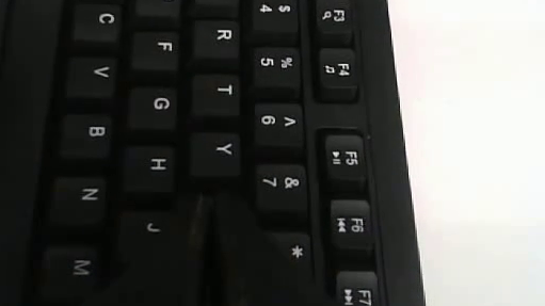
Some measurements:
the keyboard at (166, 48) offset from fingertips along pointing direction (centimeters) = 6.0
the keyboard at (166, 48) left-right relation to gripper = left
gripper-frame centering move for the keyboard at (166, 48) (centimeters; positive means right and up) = [-1.2, 3.4]
